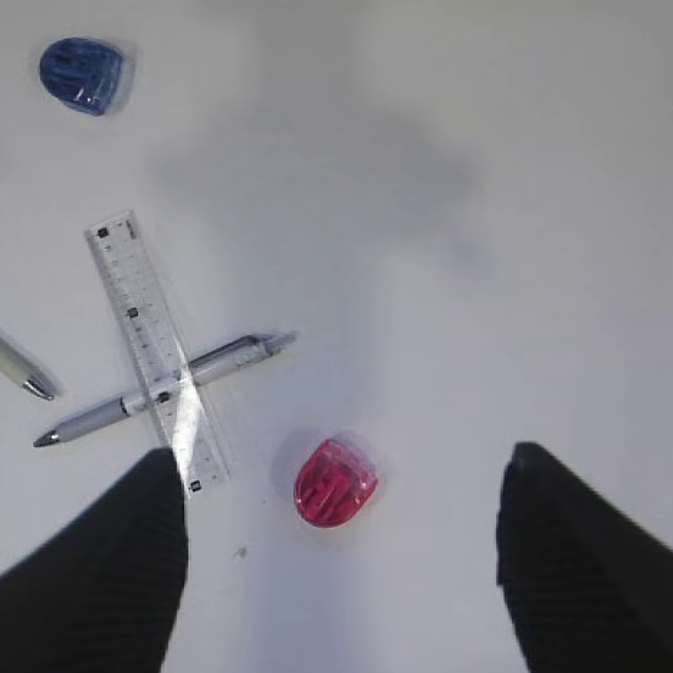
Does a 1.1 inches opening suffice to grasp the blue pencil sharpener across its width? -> no
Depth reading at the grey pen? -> Around 15 inches.
